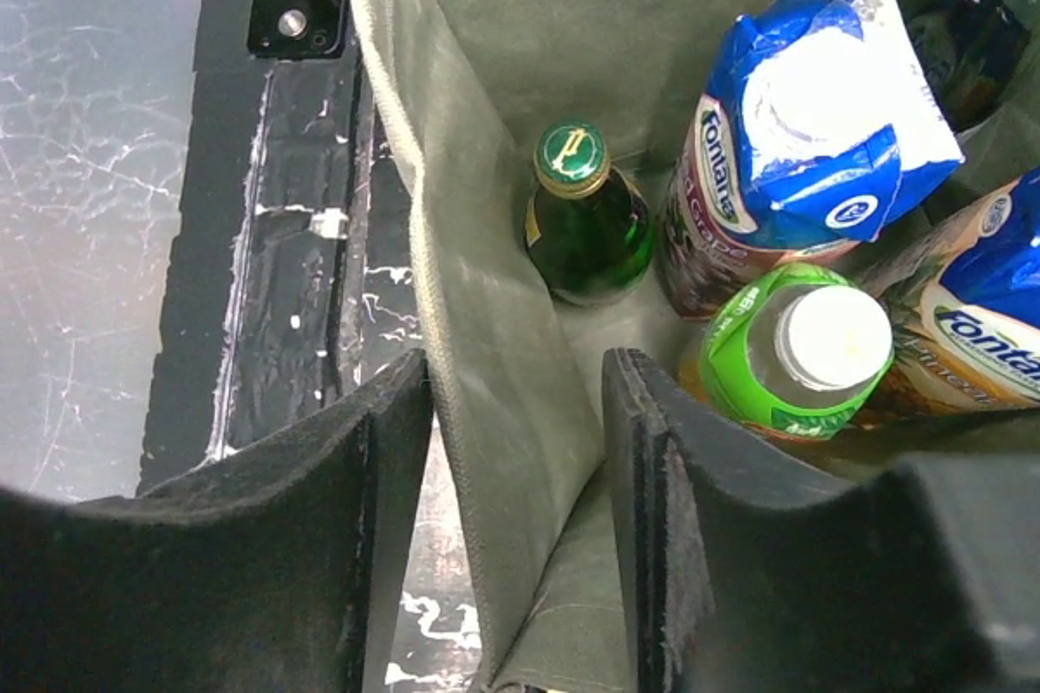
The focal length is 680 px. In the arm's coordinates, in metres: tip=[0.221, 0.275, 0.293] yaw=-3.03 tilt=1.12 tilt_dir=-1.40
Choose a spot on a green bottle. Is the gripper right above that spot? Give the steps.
Green bottle: at (586, 224)
Where the gripper would land: (561, 398)
Error right in the image: about 0.010 m
Error up in the image: about 0.075 m
Image right, in the arm's axes = (cos(yaw), sin(yaw)) = (cos(-3.03), sin(-3.03)) = (-0.994, -0.111)
Image up, in the arm's axes = (-sin(yaw), cos(yaw)) = (0.111, -0.994)
Move = error right * image right + error up * image up = 0.010 * (-0.994, -0.111) + 0.075 * (0.111, -0.994) = (-0.002, -0.076) m
Goal = tip + move = (0.221, 0.275) + (-0.002, -0.076) = (0.219, 0.199) m
Length of the move = sqrt((-0.002)^2 + (-0.076)^2) = 0.076 m
Lined up (within 0.02 m)? 0.076 >= 0.02, so no
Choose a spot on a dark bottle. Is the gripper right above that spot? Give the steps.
Dark bottle: at (973, 21)
Where the gripper would land: (561, 398)
Error right in the image: about 0.143 m
Error up in the image: about 0.118 m
Image right, in the arm's axes = (cos(yaw), sin(yaw)) = (cos(-3.03), sin(-3.03)) = (-0.994, -0.111)
Image up, in the arm's axes = (-sin(yaw), cos(yaw)) = (0.111, -0.994)
Move = error right * image right + error up * image up = 0.143 * (-0.994, -0.111) + 0.118 * (0.111, -0.994) = (-0.129, -0.133) m
Goal = tip + move = (0.221, 0.275) + (-0.129, -0.133) = (0.092, 0.142) m
Length of the move = sqrt((-0.129)^2 + (-0.133)^2) = 0.185 m
Lined up (within 0.02 m)? 0.185 >= 0.02, so no
